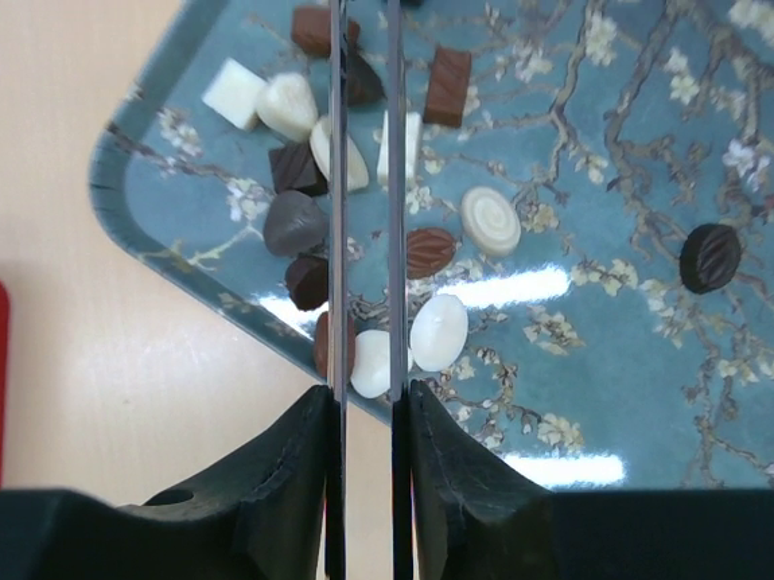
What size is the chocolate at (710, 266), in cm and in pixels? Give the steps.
Actual size ≈ 3.4 cm
Endpoints: (710, 224), (710, 291)
Size in pixels = 291 - 224 = 67 px
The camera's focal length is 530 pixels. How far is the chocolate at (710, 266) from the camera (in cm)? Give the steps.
Distance = focal length * actual size / size in pixels = 530 * 3.4 / 67 = 26.9 cm
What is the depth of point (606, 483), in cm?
27.6
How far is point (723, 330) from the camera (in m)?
0.273
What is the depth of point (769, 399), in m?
0.272
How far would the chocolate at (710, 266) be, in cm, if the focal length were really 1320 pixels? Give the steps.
Distance = focal length * actual size / size in pixels = 1320 * 3.4 / 67 = 67.0 cm
